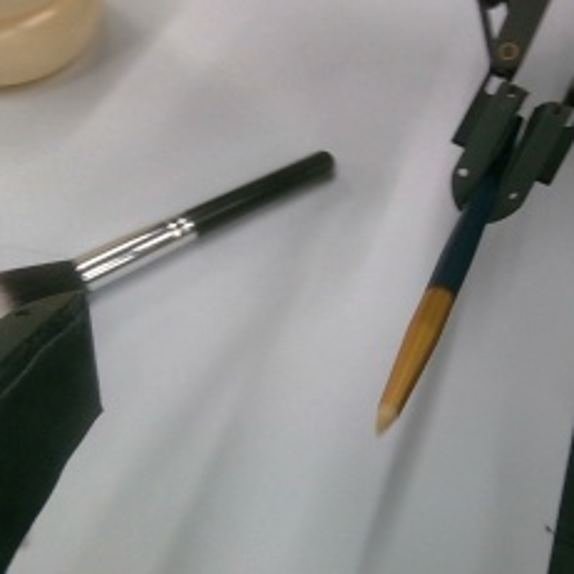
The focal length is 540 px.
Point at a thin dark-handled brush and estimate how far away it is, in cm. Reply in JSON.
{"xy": [33, 282], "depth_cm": 18.3}
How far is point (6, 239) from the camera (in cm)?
20.7
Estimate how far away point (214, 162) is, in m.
0.242
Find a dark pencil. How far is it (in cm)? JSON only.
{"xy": [460, 247], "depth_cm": 15.6}
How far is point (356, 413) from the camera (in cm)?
19.4
